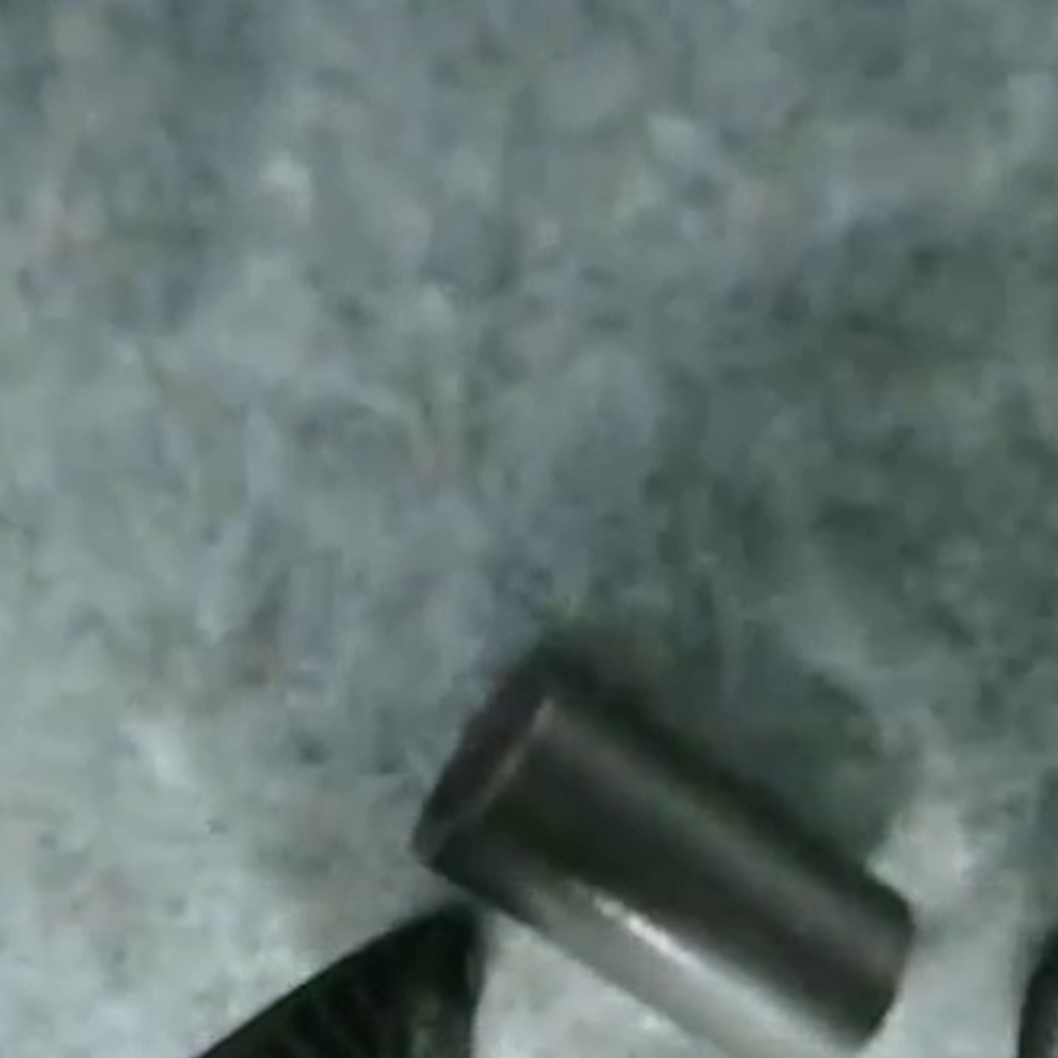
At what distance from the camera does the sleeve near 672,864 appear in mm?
102
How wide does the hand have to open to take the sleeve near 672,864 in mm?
18
